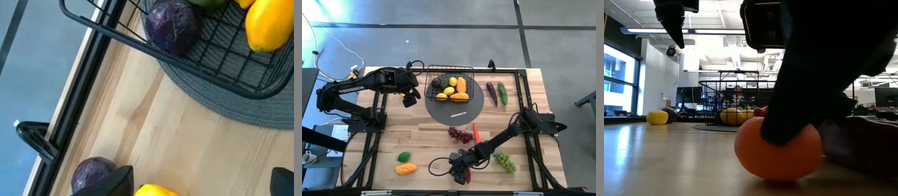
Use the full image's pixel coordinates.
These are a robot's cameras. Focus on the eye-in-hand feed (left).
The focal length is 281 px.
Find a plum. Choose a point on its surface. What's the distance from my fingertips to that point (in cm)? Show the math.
Where the fingertips would meet: at (208, 181), depth: about 11.0 cm
Plum: at (92, 173), depth: about 32.6 cm
Ahead = object depth - fingertip depth = 32.6 - 11.0 = 21.6 cm
Right of the fingertips: about -11.6 cm
Down from the fingertips: about 2.9 cm
Total distance = sqrt(ahead^2 + right^2 + down^2) = sqrt(21.6^2 + (-11.6)^2 + 2.9^2) = 24.7 cm
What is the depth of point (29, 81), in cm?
157.0
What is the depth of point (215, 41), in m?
0.339
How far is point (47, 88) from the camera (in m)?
1.527
